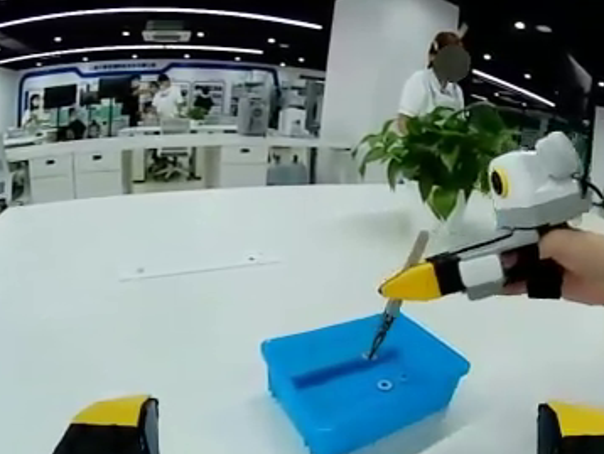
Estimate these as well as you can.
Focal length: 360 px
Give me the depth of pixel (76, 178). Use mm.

2202 mm.

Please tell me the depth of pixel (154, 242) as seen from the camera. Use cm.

67.0 cm.

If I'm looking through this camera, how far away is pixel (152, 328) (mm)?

407 mm.

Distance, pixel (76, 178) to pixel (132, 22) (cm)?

386.8 cm.

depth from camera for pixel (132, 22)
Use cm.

453.6 cm.

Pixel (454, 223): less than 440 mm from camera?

No.

